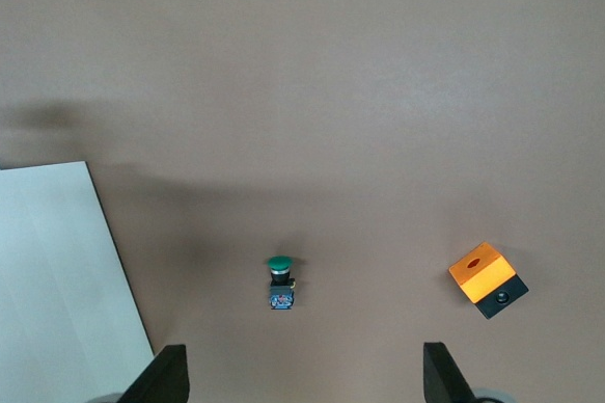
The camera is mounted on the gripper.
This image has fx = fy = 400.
Does reaching the orange block mean moving the hand left or right? Reply in plain English. Horizontally, the orange block is offset from the gripper to the right.
Compute the distance along the gripper's forward axis from the finger tips to the orange block. (in centimeters) Reply in plain English. The axial distance from the jaws to the orange block is 38.3 cm.
